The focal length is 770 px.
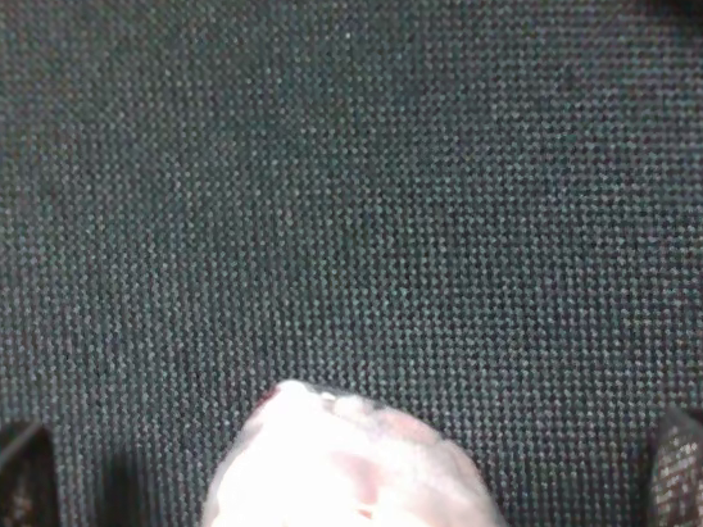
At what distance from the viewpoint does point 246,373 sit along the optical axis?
139mm

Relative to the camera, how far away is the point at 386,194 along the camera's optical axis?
0.456 feet

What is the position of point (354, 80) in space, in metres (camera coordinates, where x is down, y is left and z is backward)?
(-0.033, -0.001, -0.138)

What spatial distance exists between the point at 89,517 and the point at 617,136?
11.7 centimetres

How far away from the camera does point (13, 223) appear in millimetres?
138

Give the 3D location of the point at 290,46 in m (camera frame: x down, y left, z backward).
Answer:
(-0.039, 0.011, -0.138)

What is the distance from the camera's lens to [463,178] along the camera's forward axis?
13.9 centimetres

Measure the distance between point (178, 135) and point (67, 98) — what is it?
0.068 ft

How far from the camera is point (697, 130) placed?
14.1 centimetres

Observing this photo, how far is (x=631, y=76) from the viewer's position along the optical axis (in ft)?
0.46

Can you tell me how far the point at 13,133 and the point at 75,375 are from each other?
0.04m

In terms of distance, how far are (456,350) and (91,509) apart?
7.2cm

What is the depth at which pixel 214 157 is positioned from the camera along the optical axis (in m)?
0.14

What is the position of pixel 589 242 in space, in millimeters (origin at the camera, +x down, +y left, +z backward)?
(-4, -42, -140)

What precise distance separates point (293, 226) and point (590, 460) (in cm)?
6.8

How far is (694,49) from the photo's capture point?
0.460ft

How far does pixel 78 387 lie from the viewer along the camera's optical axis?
5.46 inches
